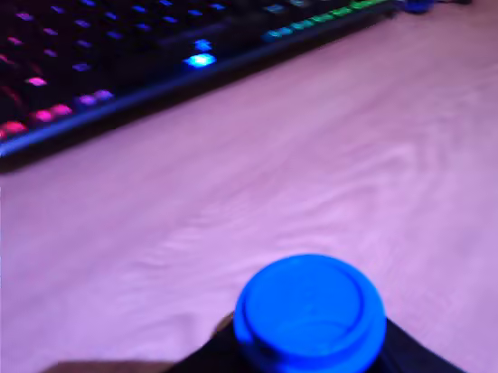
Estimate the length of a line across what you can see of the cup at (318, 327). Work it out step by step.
True span ≈ 3.0 cm
Edge pixels: (258, 369), (375, 289)
Span in pixels = sqrt((375 - 258)^2 + (369 - 289)^2) = 142 px
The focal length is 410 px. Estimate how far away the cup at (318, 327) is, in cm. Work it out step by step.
Depth = focal length * true span / span in pixels = 410 * 3.0 / 142 = 8.7 cm
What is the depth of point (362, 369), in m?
0.081
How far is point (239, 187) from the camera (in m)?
0.229
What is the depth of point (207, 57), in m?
0.263
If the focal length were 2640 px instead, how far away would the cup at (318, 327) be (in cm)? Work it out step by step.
Depth = focal length * true span / span in pixels = 2640 * 3.0 / 142 = 55.8 cm
